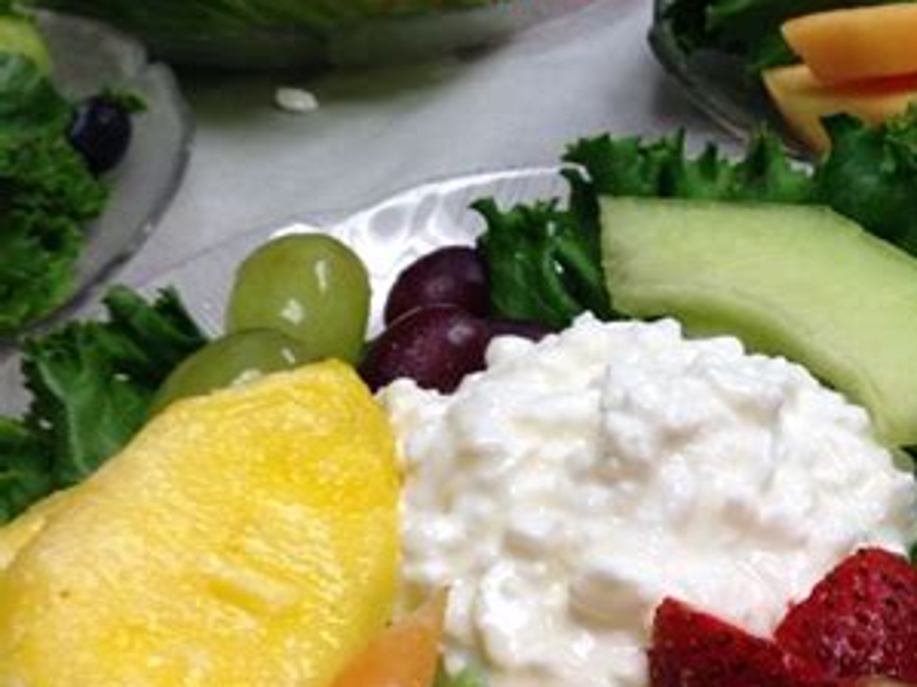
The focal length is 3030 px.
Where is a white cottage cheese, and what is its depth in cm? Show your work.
Position in the image: (621, 525)
Edge pixels: (449, 624), (841, 397)
Apparent size = sqrt((841 - 449)^2 + (624 - 397)^2) = 453 px
Actual size ≈ 8.8 cm
Depth = focal length * actual size / apparent size = 3030 * 8.8 / 453 = 58.9 cm
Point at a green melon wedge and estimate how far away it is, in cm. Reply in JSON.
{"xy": [847, 314], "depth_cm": 64.6}
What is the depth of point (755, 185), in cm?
70.5
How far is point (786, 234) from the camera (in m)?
0.668
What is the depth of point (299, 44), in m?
0.834
